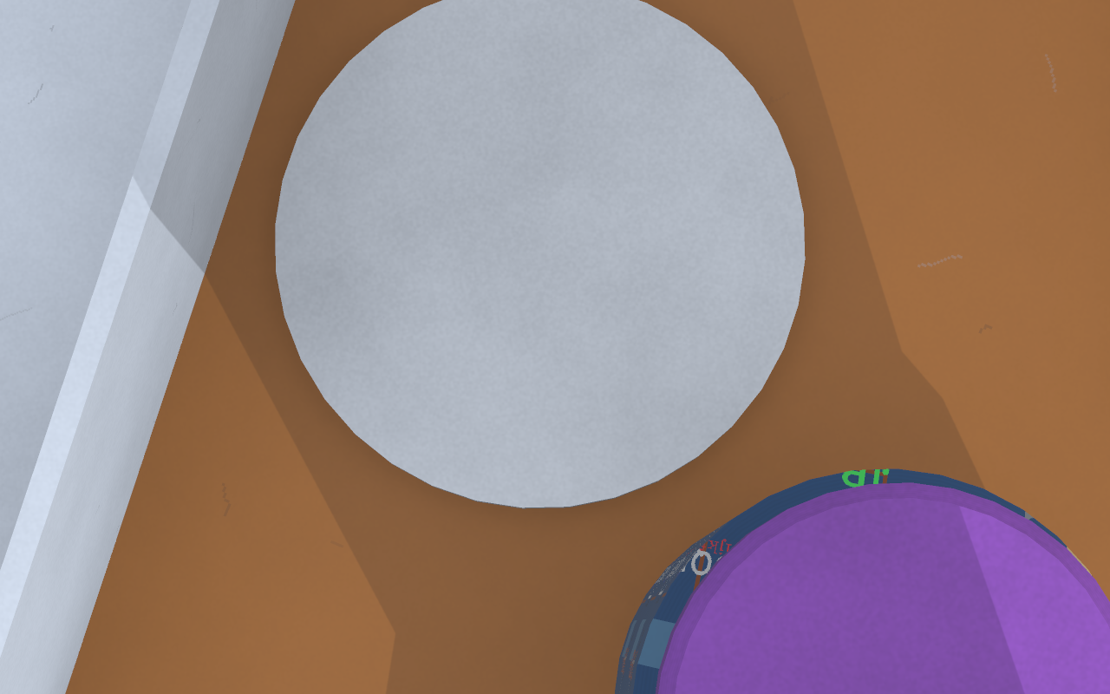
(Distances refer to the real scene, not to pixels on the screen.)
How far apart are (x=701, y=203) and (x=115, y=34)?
10.7 cm

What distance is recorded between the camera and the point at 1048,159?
544mm

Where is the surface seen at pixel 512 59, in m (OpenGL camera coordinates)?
(-0.007, 0.050, -0.541)

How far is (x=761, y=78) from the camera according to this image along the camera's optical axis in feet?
1.788

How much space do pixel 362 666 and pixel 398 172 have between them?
86 mm

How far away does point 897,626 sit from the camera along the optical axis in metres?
0.387

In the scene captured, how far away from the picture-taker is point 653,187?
1.769 ft

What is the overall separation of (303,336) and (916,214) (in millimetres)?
109

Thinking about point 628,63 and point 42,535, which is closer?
point 42,535

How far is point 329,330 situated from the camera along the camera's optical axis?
1.762 ft

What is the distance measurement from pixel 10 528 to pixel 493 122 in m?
0.109

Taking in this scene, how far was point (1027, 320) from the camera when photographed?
541 mm

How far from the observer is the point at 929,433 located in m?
0.539

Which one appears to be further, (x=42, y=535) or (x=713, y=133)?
(x=713, y=133)

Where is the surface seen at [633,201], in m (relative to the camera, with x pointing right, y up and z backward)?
(0.014, 0.025, -0.539)

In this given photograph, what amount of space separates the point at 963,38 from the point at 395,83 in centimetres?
10.0

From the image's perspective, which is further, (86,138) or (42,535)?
(86,138)

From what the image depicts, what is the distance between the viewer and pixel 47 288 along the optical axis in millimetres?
539

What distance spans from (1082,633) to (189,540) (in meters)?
0.199

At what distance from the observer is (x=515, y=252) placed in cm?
53.8

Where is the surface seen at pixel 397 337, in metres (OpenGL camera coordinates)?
(-0.027, 0.002, -0.537)
